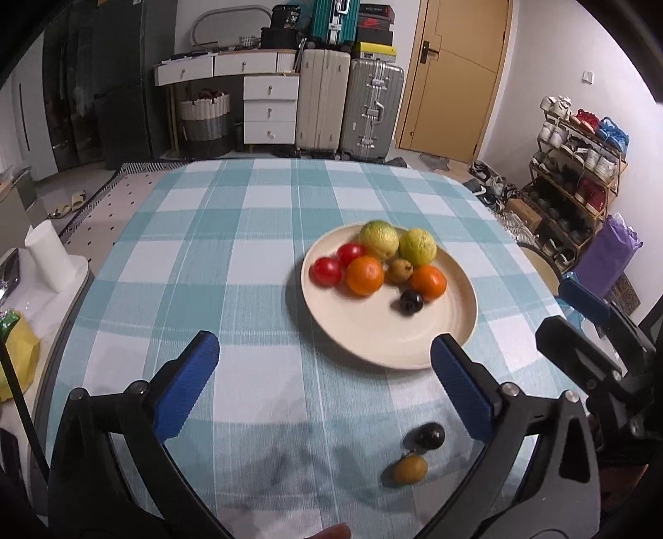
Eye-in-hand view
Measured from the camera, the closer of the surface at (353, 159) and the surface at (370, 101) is the surface at (370, 101).
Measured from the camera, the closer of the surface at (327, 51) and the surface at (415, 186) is the surface at (415, 186).
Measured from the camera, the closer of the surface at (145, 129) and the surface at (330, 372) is the surface at (330, 372).
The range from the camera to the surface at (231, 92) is one hundred forty-four centimetres.
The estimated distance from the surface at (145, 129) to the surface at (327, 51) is one hundred thirty centimetres.
